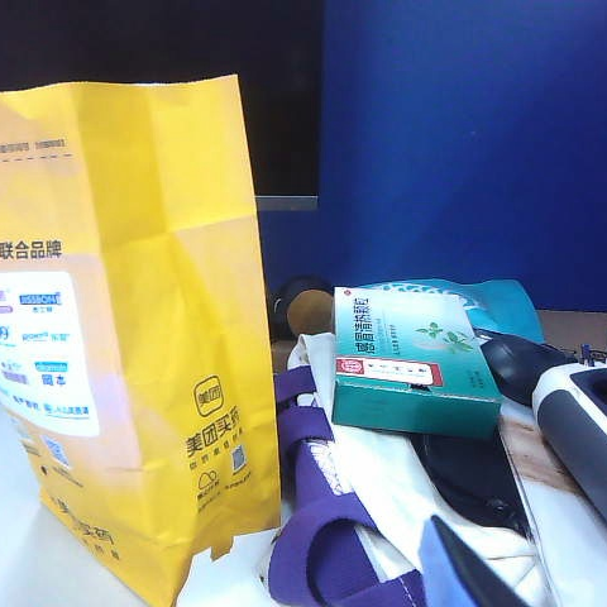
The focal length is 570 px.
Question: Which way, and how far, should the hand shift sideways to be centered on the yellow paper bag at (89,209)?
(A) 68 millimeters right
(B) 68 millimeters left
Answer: B

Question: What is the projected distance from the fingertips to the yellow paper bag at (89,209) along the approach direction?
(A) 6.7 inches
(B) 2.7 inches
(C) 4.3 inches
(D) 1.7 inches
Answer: A

